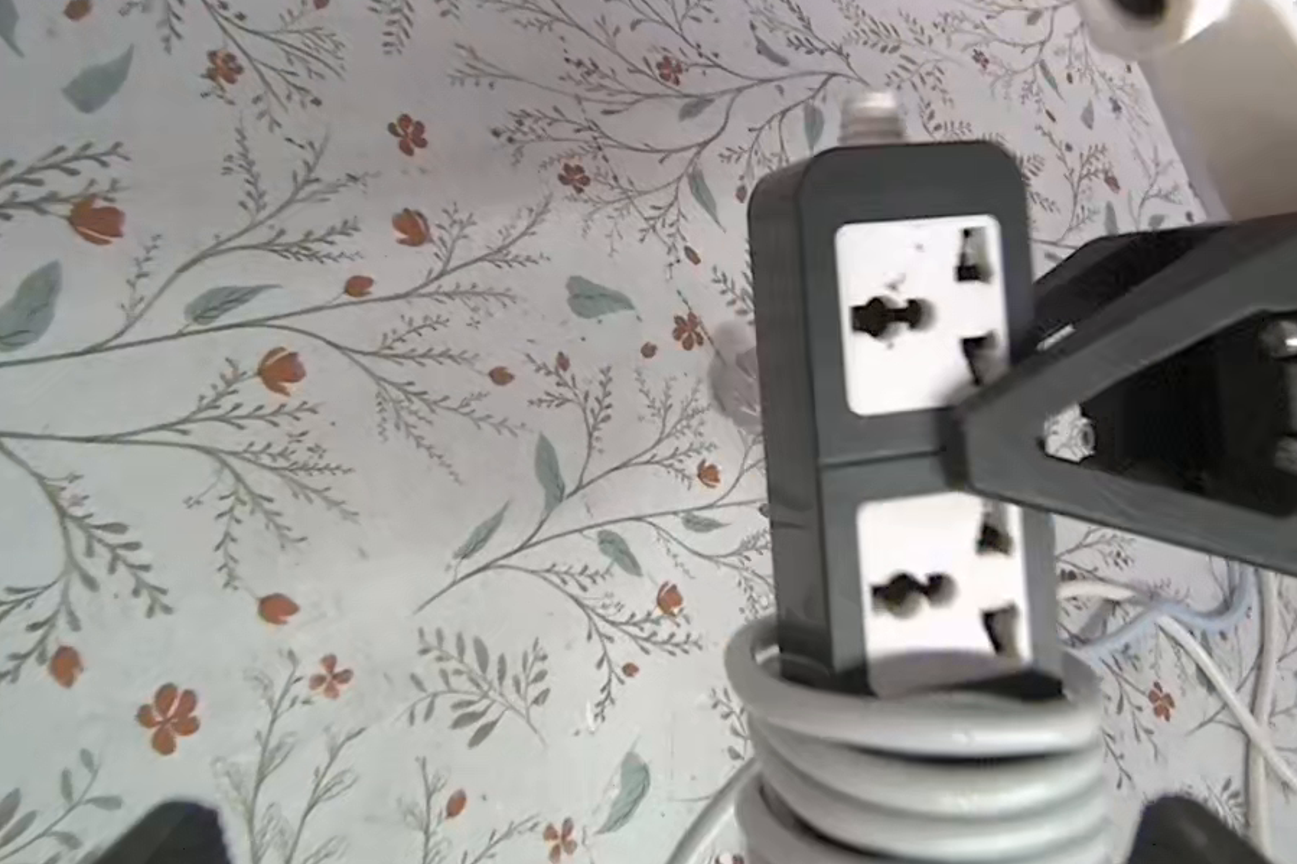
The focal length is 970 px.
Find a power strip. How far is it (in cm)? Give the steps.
Position in the image: (887, 231)
Opposite edges: (883, 145), (922, 688)
Size in pixels = √((922 − 883)² + (688 − 145)²) = 544 px
True size ≈ 9.4 cm
Distance from the camera = focal length × true size ÷ size in pixels = 970 × 9.4 ÷ 544 = 16.8 cm
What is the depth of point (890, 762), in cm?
17.2
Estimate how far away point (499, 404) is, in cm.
36.2
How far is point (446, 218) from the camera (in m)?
0.378
